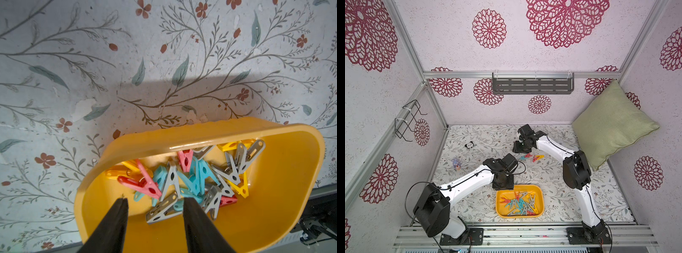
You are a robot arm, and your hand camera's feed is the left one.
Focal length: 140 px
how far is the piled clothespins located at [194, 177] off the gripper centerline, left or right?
47 millimetres to the right
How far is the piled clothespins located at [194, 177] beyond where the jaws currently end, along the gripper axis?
~78 millimetres
